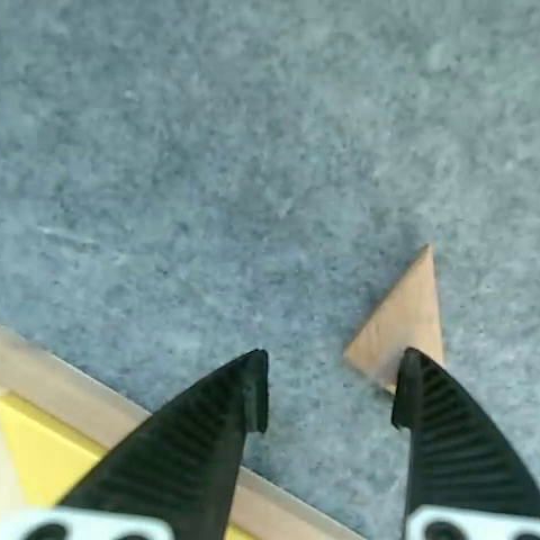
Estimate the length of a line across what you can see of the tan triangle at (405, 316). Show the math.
Real size ≈ 1.9 cm
Edge pixels: (383, 299), (443, 345)
Apparent size = √((443 − 383)² + (345 − 299)²) = 76 px
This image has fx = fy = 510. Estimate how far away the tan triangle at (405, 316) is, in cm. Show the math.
Distance from the camera = focal length × real size ÷ apparent size = 510 × 1.9 ÷ 76 = 12.8 cm
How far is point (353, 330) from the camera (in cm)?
13.2
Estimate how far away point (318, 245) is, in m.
0.13
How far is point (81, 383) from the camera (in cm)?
13.2
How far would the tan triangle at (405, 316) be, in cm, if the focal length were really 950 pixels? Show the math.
Distance from the camera = focal length × real size ÷ apparent size = 950 × 1.9 ÷ 76 = 23.8 cm
